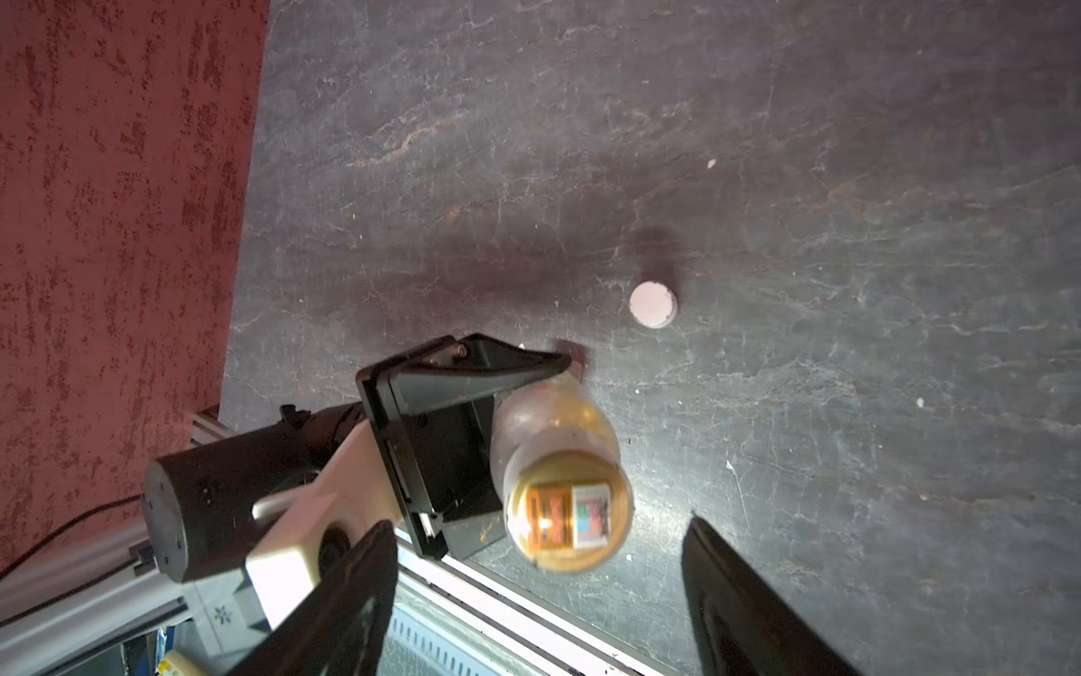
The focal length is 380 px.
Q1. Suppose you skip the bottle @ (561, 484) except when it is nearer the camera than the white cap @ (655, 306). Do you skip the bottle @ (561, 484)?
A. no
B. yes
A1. A. no

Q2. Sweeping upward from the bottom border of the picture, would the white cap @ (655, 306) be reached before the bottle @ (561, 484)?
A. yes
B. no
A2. B. no

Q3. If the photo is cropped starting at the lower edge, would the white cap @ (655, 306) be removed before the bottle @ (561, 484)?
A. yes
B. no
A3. B. no

